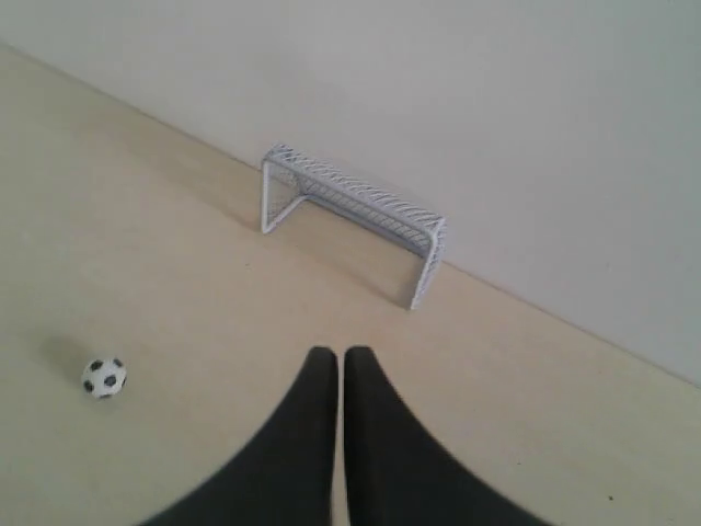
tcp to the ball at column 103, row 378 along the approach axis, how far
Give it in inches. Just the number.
11.2
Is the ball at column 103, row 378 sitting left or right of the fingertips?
left
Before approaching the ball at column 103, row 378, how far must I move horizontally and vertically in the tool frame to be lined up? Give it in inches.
7.9 left, 7.7 down
